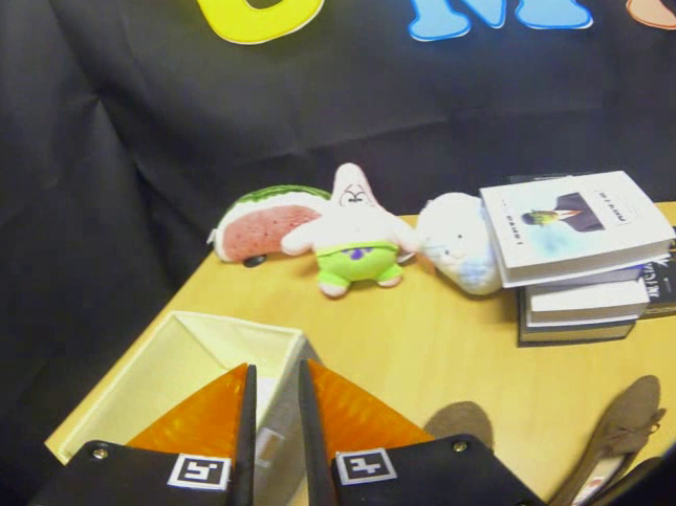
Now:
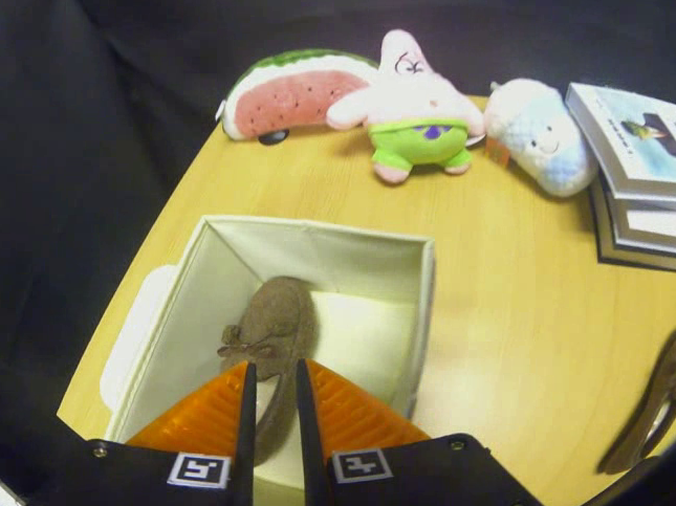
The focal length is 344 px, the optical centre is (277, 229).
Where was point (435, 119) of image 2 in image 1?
[359, 243]
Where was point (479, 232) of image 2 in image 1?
[399, 333]
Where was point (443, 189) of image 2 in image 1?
[376, 299]
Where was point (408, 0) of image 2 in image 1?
[359, 131]
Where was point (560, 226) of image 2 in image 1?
[479, 321]
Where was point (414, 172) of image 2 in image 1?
[352, 287]
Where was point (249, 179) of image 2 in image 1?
[232, 292]
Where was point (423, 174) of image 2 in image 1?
[362, 288]
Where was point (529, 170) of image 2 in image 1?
[449, 275]
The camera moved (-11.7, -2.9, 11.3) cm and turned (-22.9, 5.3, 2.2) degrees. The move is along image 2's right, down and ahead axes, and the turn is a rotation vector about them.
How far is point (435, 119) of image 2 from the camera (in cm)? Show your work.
Same point in image 1: (359, 243)
Lens distortion: too large to triangulate
Depth ≈ 35.9 cm
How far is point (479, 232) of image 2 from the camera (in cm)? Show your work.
Same point in image 1: (399, 333)
Lens distortion: too large to triangulate
Depth ≈ 36.9 cm
